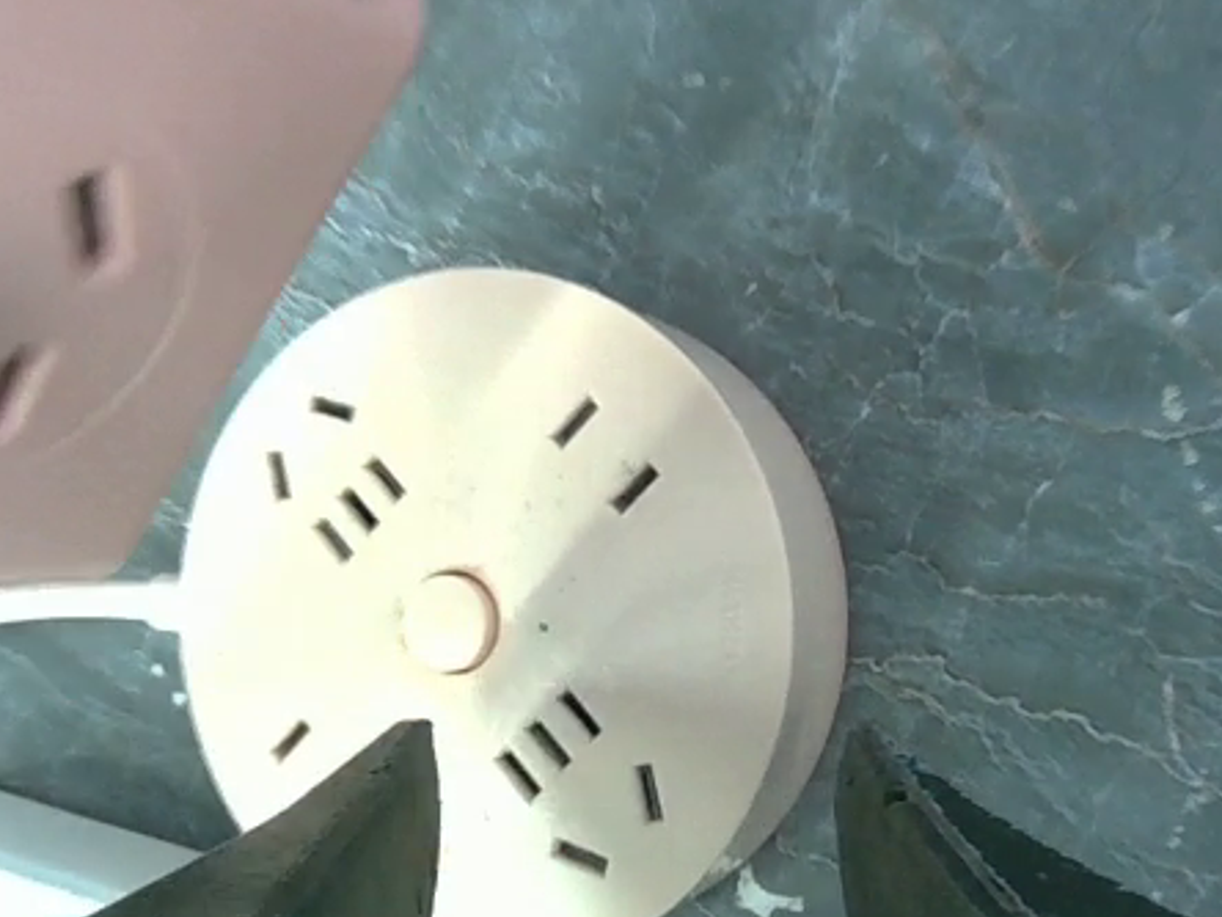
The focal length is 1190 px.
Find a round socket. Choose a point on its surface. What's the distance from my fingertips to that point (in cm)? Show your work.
Where the fingertips would meet: at (636, 744), depth ≈ 15.0 cm
Round socket: at (510, 609), depth ≈ 16.5 cm
Ahead = object depth − fingertip depth = 16.5 − 15.0 = 1.5 cm
Right of the fingertips ≈ -1.8 cm
Down from the fingertips ≈ -1.7 cm
Total distance = √(ahead² + right² + down²) = √(1.5² + (-1.8)² + (-1.7)²) = 2.9 cm
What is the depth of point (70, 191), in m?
0.071
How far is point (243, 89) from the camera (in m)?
0.075
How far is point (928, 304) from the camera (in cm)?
17.1
